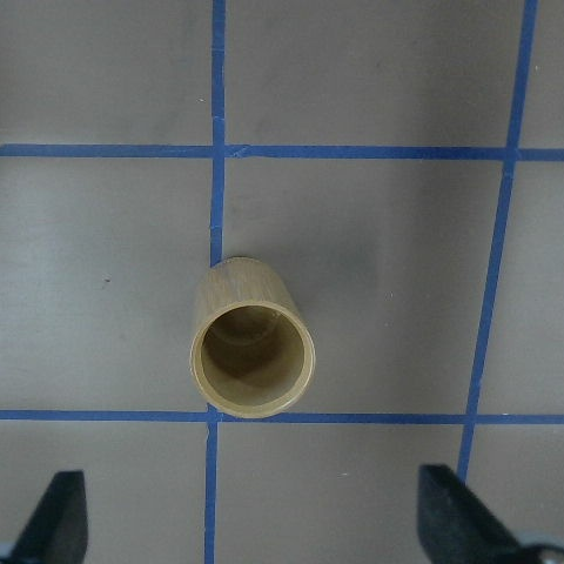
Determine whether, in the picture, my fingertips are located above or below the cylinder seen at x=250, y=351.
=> In the picture, the fingertips are below the cylinder seen at x=250, y=351.
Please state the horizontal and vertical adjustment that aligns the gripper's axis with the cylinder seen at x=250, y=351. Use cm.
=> You'd move 2.3 cm to the right and 2.8 cm down.
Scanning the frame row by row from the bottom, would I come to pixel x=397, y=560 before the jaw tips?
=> Yes.
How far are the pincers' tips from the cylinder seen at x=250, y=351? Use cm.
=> About 29.8 cm from the cylinder seen at x=250, y=351.
